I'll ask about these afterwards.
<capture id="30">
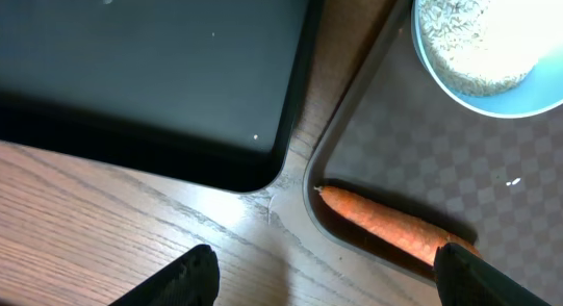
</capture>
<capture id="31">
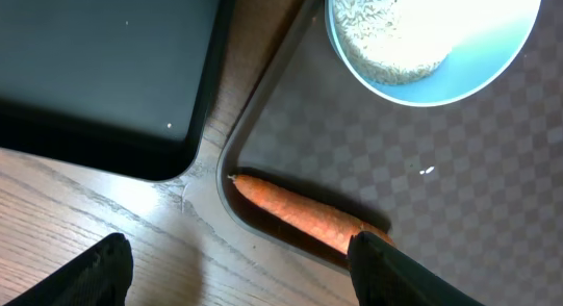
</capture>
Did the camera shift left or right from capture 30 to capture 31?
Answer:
right
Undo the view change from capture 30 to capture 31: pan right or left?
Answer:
left
